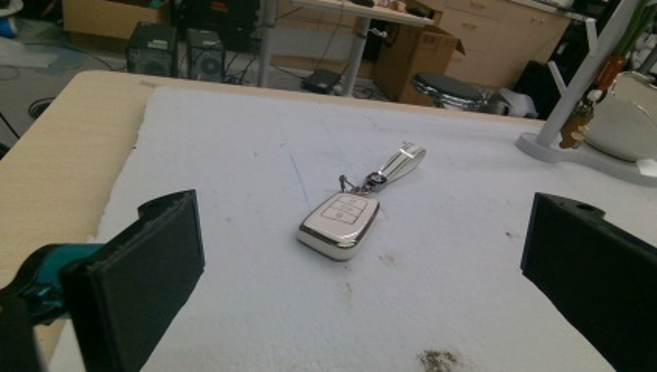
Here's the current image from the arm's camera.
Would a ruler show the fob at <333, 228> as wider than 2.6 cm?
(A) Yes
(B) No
A
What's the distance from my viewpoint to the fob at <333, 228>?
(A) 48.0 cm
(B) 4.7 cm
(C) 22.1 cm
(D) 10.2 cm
C
